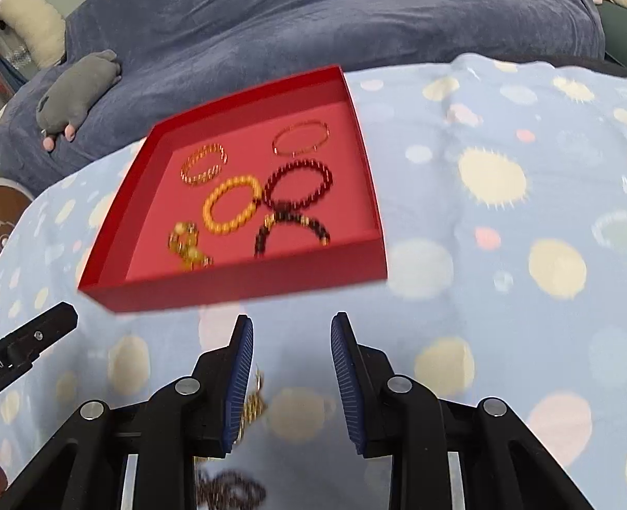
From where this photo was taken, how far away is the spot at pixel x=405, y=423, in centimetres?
Approximately 6.5 centimetres

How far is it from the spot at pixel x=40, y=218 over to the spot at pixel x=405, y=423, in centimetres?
Approximately 64.7 centimetres

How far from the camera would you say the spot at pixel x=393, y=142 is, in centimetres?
Approximately 28.0 centimetres

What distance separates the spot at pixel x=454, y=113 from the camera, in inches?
Approximately 10.7 inches

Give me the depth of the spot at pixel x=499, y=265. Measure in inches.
Approximately 7.3 inches

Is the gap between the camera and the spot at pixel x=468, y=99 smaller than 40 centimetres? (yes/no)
Yes

